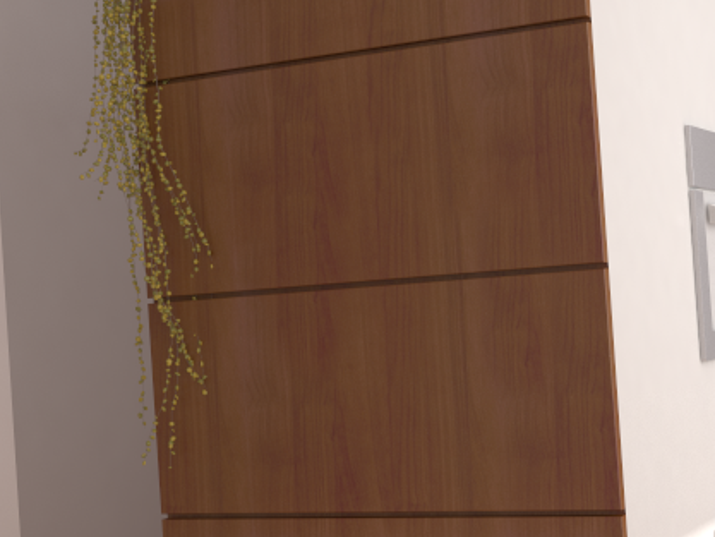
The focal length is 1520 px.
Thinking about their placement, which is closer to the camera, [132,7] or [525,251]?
[525,251]

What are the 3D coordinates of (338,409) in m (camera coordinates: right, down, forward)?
(-0.03, 0.25, 2.67)

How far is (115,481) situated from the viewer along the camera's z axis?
224 inches

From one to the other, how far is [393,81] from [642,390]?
68 cm

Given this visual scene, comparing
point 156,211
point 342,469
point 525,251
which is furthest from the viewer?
point 156,211

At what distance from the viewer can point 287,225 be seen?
2717 mm

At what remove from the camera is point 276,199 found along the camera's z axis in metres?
2.73

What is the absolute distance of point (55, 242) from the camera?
5.51 meters

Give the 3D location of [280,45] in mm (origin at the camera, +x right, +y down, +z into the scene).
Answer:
(-135, -395, 2720)

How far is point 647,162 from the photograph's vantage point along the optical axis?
8.75 feet

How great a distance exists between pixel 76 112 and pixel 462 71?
11.0 feet

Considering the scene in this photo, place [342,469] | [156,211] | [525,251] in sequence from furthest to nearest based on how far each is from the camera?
[156,211]
[342,469]
[525,251]

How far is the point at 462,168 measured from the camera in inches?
100

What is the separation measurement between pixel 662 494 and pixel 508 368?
1.23 feet

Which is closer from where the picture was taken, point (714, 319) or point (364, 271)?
point (364, 271)

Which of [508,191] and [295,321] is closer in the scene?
[508,191]

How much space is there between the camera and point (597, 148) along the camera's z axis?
8.01ft

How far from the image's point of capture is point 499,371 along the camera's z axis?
252 centimetres

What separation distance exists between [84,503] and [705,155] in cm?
324

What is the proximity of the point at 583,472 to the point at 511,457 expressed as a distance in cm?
13

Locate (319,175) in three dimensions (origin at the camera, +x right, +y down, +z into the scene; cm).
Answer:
(-6, -16, 268)

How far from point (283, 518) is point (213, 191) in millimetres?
604

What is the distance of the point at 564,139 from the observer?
246cm
